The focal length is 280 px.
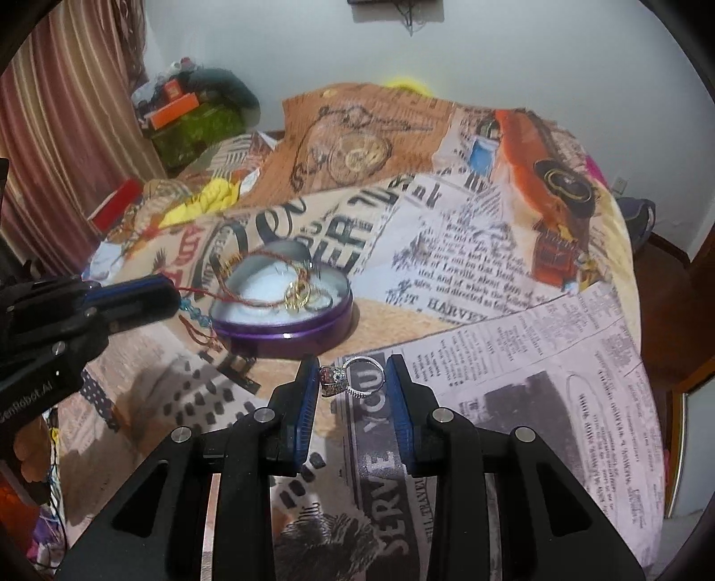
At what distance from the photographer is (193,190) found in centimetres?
82.0

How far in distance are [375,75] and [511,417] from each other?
1.433 metres

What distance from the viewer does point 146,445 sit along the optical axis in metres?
0.123

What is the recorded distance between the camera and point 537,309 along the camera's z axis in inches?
7.26

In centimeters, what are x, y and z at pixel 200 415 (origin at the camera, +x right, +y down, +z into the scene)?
(-9.7, 7.9, 15.1)

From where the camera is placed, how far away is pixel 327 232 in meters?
0.266

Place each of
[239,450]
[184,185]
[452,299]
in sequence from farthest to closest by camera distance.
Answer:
[184,185], [452,299], [239,450]

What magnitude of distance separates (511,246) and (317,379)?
219mm

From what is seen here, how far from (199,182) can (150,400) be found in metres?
0.947

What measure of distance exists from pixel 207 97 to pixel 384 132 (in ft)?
4.234

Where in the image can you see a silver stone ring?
[353, 380]

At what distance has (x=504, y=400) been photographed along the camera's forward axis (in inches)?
5.65

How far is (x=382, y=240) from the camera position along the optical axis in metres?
0.255

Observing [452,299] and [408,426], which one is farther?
[452,299]

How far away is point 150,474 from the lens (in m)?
0.046

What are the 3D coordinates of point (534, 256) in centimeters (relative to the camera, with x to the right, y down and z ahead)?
(17.3, -3.6, 21.3)

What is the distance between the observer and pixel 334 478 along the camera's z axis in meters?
0.127

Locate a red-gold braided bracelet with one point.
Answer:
(250,299)

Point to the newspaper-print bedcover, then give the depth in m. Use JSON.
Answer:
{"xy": [492, 285], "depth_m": 0.204}

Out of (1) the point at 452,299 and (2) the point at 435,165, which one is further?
(2) the point at 435,165

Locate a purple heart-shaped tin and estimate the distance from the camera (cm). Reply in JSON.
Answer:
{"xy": [286, 330], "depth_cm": 16.7}
